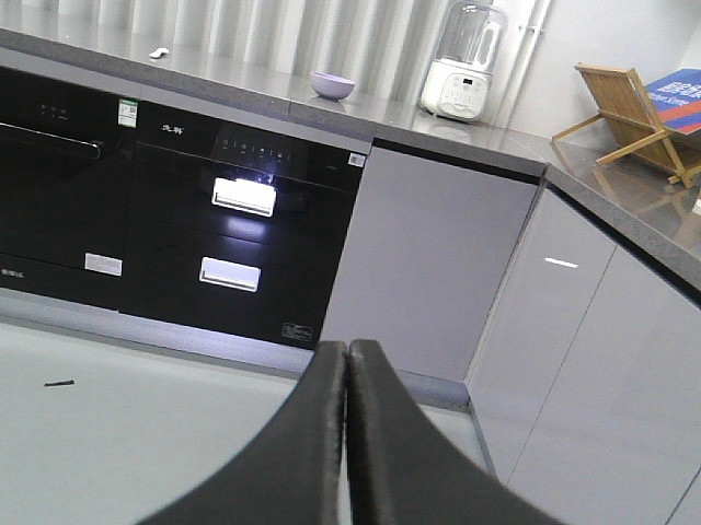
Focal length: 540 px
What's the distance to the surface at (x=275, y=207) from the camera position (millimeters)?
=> approx. 1504 mm
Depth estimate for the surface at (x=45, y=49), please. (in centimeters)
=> approx. 133.4 cm
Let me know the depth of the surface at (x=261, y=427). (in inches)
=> approx. 58.6 in
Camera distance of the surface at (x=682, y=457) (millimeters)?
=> approx. 778 mm
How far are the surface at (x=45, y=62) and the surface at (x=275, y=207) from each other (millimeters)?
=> approx. 662 mm
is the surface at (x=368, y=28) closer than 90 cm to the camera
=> no
